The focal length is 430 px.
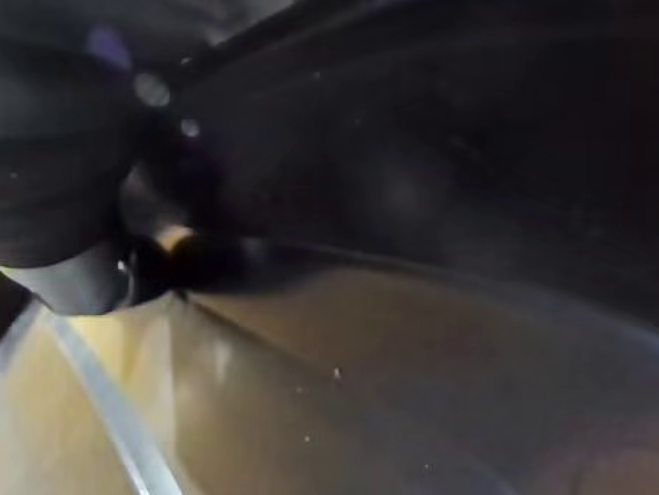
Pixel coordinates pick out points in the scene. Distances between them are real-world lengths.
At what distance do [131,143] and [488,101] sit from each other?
0.198ft

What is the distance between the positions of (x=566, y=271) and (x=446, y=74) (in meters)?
0.040

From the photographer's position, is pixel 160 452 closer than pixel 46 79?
No

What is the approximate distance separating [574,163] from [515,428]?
0.143 ft

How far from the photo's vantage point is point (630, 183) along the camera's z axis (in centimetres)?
7.5

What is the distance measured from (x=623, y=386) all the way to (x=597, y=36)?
0.175 feet

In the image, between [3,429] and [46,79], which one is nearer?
[46,79]

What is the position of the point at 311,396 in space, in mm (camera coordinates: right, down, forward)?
(-4, 32, 96)

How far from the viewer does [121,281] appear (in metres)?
0.088

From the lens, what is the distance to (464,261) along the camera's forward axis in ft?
0.283

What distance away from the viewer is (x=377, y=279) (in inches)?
3.64

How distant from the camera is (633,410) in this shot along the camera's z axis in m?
0.069

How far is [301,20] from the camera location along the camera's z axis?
82 mm

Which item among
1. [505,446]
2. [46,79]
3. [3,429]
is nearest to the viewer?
[46,79]

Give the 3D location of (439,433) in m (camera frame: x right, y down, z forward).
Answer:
(0.019, 0.032, 0.081)

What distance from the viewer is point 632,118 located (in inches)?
2.88

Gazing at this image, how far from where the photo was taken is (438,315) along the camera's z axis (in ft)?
0.285

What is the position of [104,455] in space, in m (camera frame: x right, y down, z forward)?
(-0.047, 0.043, 0.087)

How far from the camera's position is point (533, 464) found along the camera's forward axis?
2.65 inches

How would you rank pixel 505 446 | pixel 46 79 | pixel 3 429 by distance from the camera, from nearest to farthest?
pixel 46 79 → pixel 505 446 → pixel 3 429

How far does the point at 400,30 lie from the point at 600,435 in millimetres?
72

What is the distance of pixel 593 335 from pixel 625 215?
0.066 feet

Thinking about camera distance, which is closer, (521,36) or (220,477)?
(521,36)
